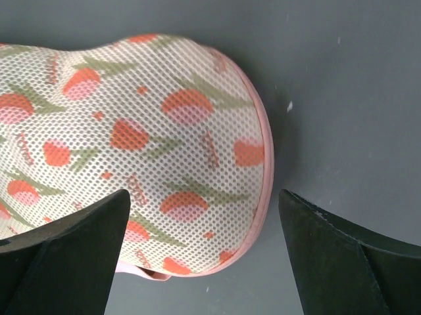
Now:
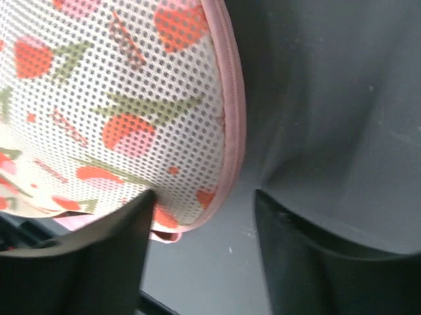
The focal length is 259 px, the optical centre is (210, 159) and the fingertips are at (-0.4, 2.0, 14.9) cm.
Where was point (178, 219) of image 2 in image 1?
[193, 269]
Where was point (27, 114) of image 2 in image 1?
[105, 172]
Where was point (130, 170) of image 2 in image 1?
[167, 230]
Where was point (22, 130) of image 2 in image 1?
[88, 180]
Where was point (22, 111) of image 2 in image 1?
[101, 168]
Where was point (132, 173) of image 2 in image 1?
[167, 233]
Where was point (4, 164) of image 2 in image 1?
[23, 194]
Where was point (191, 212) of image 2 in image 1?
[208, 265]
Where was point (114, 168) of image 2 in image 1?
[153, 226]
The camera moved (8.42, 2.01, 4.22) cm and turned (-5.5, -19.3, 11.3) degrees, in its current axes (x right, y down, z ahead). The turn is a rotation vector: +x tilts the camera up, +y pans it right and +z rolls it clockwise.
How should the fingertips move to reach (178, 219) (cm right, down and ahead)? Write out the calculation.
In image 1: (193, 269)
Lens distortion: small
Without the rotation = (193, 269) rotated by (5.5, 19.3, -11.3) degrees = (301, 238)
Parallax in x = 301 - 178 = 123 px
Pixels from centre = 301 - 210 = 91 px
Depth = (focal length · move right - pixels from centre · move ahead) / parallax = (259 · 8.42 - 91 · 4.22) / 123 = (2180.78 - 384.02) / 123 = 1796.76 / 123 = 14.6 cm
Right of the camera = (x - centre x) · depth / focal length = (178 - 210) · 14.6 / 259 = -1.8 cm
Down from the camera = (y - centre y) · depth / focal length = (219 - 159) · 14.6 / 259 = 3.4 cm
From the fingertips = (right, down, depth) - fingertips = (-1.8, 3.4, 14.6) - (-0.4, 2.0, 14.9) = (-1.4, 1.4, -0.3) cm
Between the fingers? yes
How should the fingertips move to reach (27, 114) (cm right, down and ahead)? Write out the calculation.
In image 1: (105, 172)
Lens distortion: small
Without the rotation = (105, 172) rotated by (5.5, 19.3, -11.3) degrees = (199, 158)
Parallax in x = 199 - 27 = 172 px
Pixels from centre = 199 - 210 = -11 px
Depth = (focal length · move right - pixels from centre · move ahead) / parallax = (259 · 8.42 - (-11) · 4.22) / 172 = (2180.78 - (-46.42)) / 172 = 2227.2 / 172 = 12.9 cm
Right of the camera = (x - centre x) · depth / focal length = (27 - 210) · 12.9 / 259 = -9.1 cm
Down from the camera = (y - centre y) · depth / focal length = (114 - 159) · 12.9 / 259 = -2.2 cm
From the fingertips = (right, down, depth) - fingertips = (-9.1, -2.2, 12.9) - (-0.4, 2.0, 14.9) = (-8.7, -4.2, -2.0) cm
Between the fingers? no
